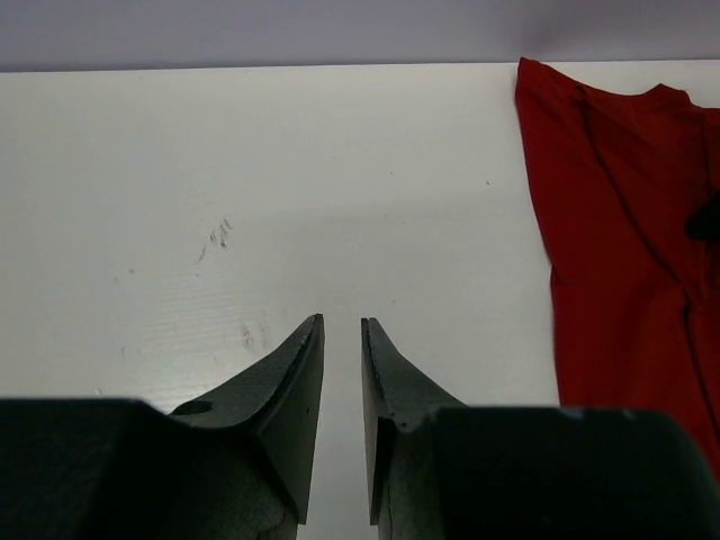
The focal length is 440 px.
How far do the arm's fingertips sit from the cloth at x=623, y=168? [meters] Number only. 0.394
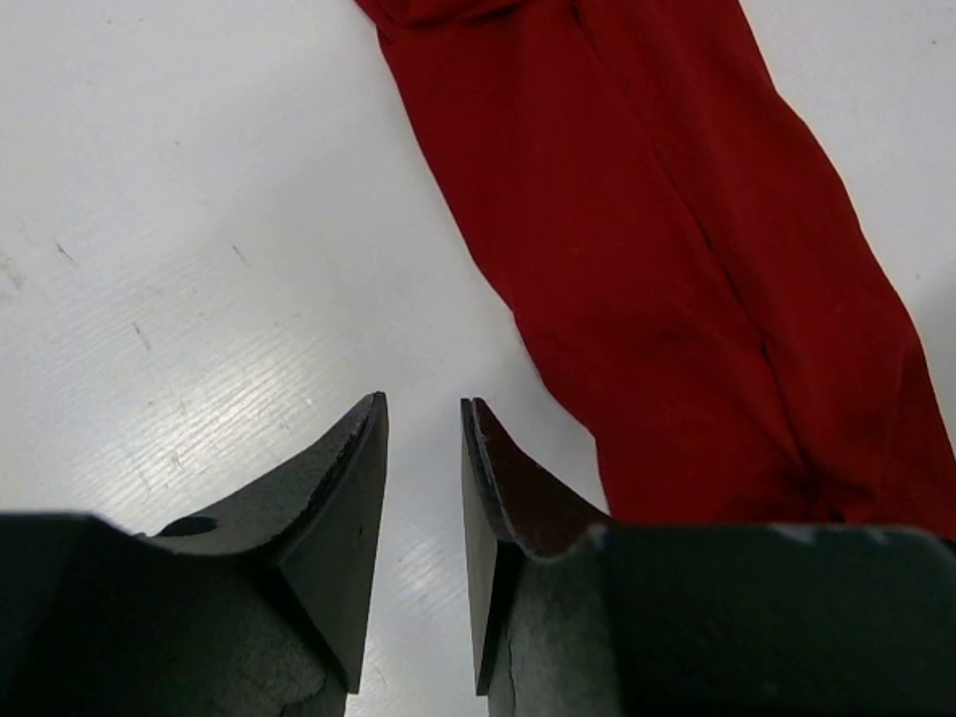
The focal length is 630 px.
How far do the arm's fingertips sit from the maroon cloth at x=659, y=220? [meters] Number only. 0.250
